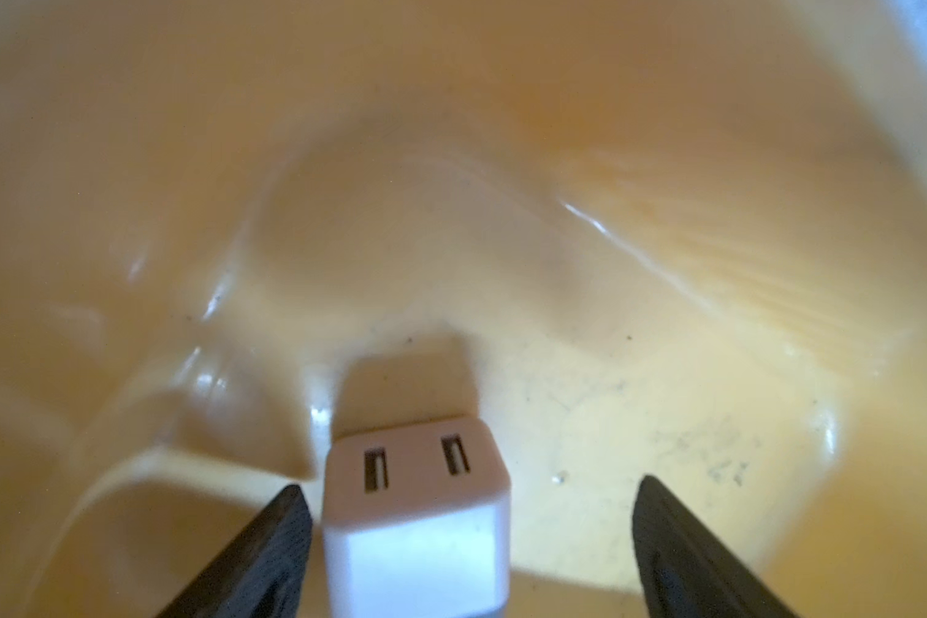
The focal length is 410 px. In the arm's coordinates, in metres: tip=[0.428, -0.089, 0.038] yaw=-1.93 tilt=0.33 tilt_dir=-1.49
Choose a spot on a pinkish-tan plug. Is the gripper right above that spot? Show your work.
Pinkish-tan plug: at (414, 523)
Spot straight below the gripper: (472, 493)
Offset right in the image ≈ -0.015 m
Offset up in the image ≈ 0.007 m (measured in the arm's xy plane; from this camera angle, the point appears below the landing spot)
Image right, in the arm's axes = (cos(yaw), sin(yaw)) = (cos(-1.93), sin(-1.93)) = (-0.352, -0.936)
Image up, in the arm's axes = (-sin(yaw), cos(yaw)) = (0.936, -0.352)
Move = offset right × image right + offset up × image up = -0.015 × (-0.352, -0.936) + 0.007 × (0.936, -0.352) = (0.012, 0.012) m
New position = tip + move = (0.428, -0.089) + (0.012, 0.012) = (0.440, -0.077) m
Length of the move = √(0.012² + 0.012²) = 0.017 m
Lined up (within 0.02 m)? 0.017 < 0.02, so yes
